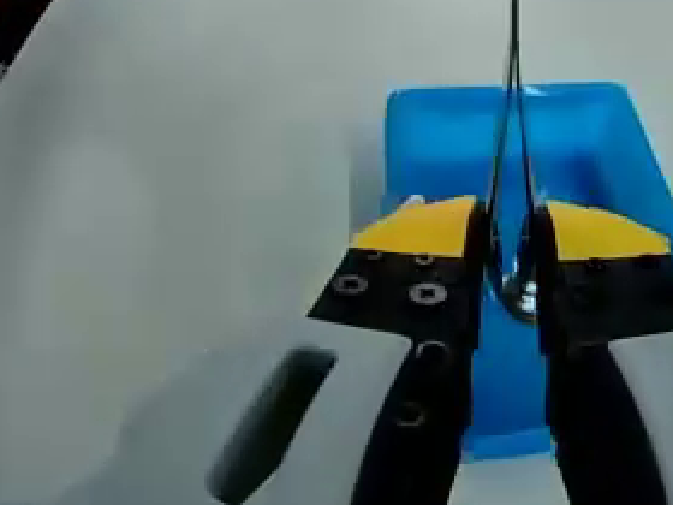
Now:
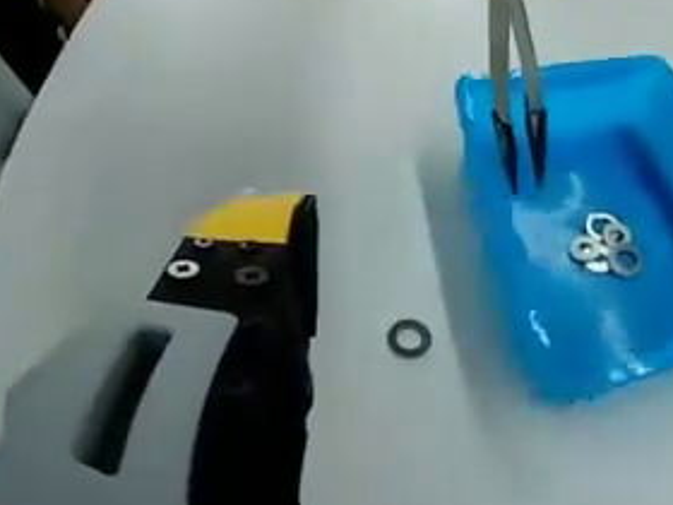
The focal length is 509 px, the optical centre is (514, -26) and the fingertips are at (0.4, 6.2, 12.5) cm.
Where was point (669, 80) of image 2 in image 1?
[626, 111]
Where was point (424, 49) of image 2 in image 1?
[389, 41]
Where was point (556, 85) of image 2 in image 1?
[500, 107]
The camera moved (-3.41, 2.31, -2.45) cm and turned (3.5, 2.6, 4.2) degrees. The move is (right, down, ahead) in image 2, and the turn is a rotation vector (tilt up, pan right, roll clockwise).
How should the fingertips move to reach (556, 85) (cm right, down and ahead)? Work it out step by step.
Match in image 1: (500, 107)
Lens distortion: small
With the camera's turn undone = (500, 107) rotated by (-3.5, -2.6, -4.2) degrees = (488, 143)
Parallax in x = 488 - 556 = -68 px
Pixels from centre = 488 - 514 = -26 px
Depth = (focal length × move right - pixels from centre × move ahead) / parallax = (509 × (-3.41) - (-26) × (-2.45)) / (-68) = (-1735.69 - 63.7) / (-68) = -1799.39 / (-68) = 26.5 cm
Right of the camera = (x - centre x) × depth / focal length = (556 - 514) × 26.5 / 509 = 2.2 cm
Down from the camera = (y - centre y) × depth / focal length = (85 - (-26)) × 26.5 / 509 = 5.8 cm
Offset = (right, down, depth) - fingertips = (2.2, 5.8, 26.5) - (0.4, 6.2, 12.5) = (1.8, -0.4, 14.0) cm
Would closing now pinch that exact spot? no
